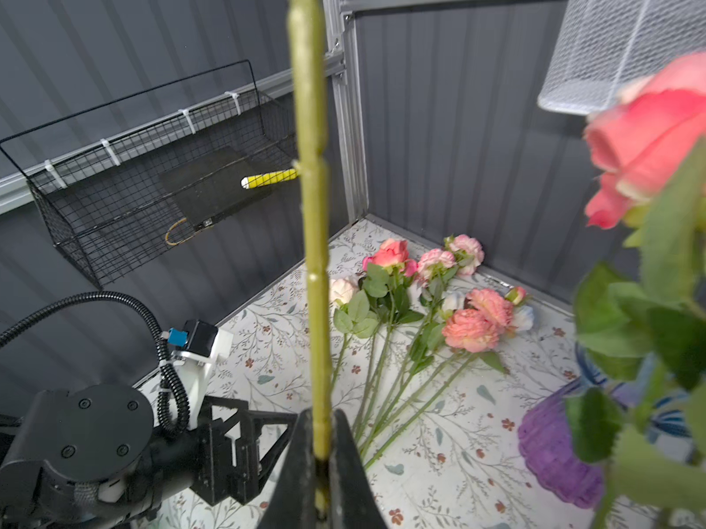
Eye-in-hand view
So how far away from us is the spot at pixel (438, 195) in this picture? Measure in mm. 695 mm.
Tell me if the spot at pixel (211, 245) is farther away than the spot at pixel (646, 486). Yes.
Along the viewing direction, how far away is the spot at pixel (502, 423)? Measure in mm. 463 mm.
Give me the depth of the spot at pixel (110, 77). Measure in mm. 383 mm.
Estimate how far from the lens the spot at pixel (253, 380) is. Measure in mm. 537 mm.
Does the spot at pixel (534, 478) lie beyond 250 mm of the camera? Yes.
